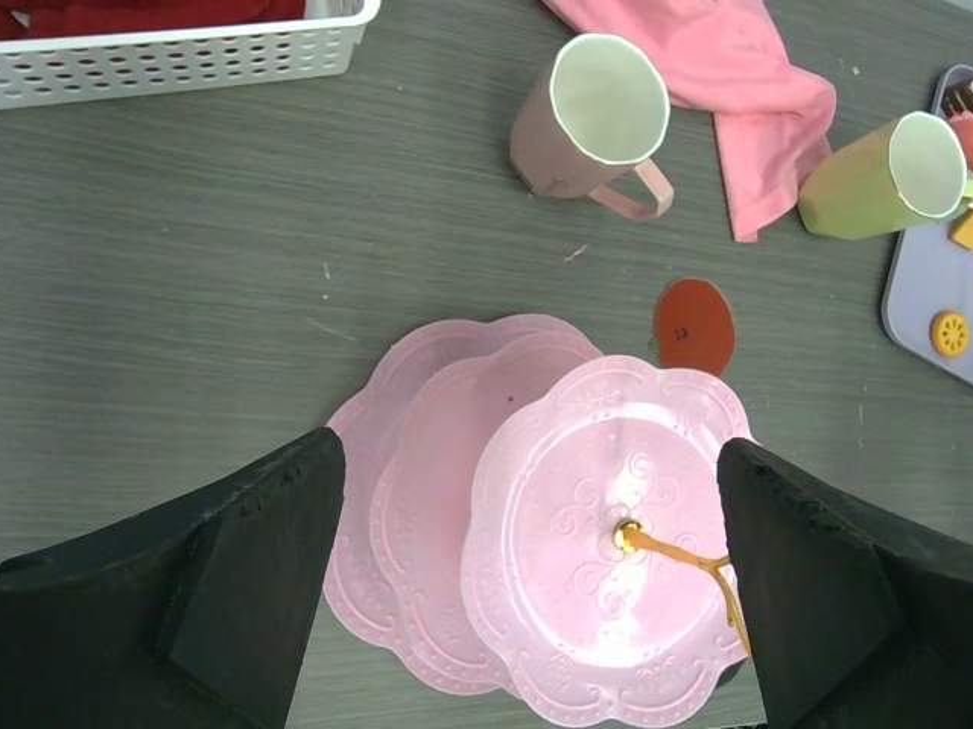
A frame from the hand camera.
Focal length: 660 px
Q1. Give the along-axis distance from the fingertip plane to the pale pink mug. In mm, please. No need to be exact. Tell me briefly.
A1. Looks like 340 millimeters.

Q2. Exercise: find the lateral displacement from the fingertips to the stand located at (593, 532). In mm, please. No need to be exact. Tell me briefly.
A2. 26 millimeters to the right, roughly.

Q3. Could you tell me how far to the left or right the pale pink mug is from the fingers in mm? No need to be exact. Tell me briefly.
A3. 43 millimeters to the right or so.

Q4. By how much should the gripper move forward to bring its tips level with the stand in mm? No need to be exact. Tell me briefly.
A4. About 44 millimeters.

